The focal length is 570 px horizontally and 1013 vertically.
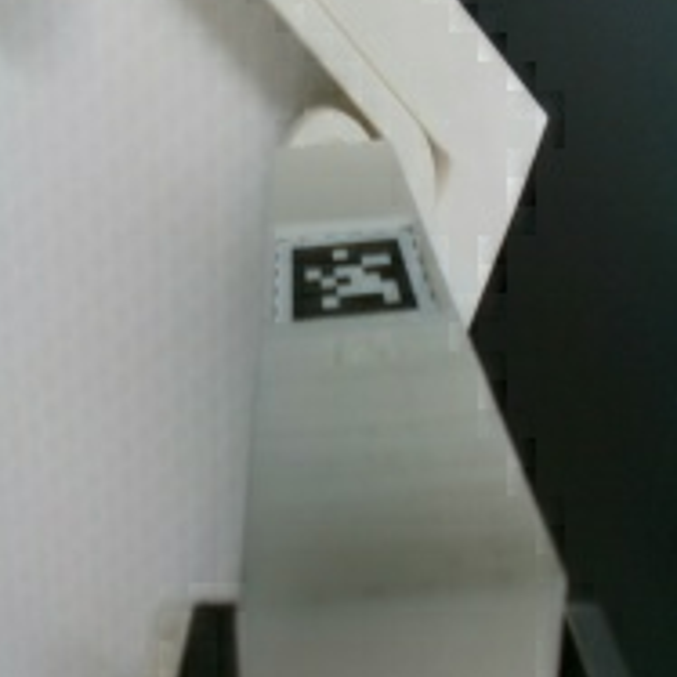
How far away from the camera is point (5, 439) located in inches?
7.42

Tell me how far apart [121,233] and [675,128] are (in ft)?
0.612

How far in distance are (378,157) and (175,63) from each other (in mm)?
67

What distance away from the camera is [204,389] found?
0.192m

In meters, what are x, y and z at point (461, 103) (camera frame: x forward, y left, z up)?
(0.163, -0.035, 0.038)

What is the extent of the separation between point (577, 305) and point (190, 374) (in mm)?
136

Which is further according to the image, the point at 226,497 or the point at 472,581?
the point at 226,497

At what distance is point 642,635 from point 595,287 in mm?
85

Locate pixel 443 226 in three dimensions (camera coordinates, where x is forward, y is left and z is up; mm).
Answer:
(167, -31, 19)

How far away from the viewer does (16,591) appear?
19.6cm

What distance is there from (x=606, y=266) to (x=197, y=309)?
0.142 meters

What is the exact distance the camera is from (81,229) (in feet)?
0.594

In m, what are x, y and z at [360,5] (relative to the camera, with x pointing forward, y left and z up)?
(0.156, -0.006, 0.051)

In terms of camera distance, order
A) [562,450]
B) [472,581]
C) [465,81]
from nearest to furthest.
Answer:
[472,581]
[465,81]
[562,450]

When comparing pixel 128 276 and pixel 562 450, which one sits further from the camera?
pixel 562 450

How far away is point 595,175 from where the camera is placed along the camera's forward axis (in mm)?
197

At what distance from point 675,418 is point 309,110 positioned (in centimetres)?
15.1

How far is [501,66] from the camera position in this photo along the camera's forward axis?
163mm

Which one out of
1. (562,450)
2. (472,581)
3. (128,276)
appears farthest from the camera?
(562,450)

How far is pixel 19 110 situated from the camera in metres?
0.174

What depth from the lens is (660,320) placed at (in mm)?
207

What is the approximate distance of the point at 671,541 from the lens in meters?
0.221

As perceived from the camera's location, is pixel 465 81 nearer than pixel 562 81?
Yes
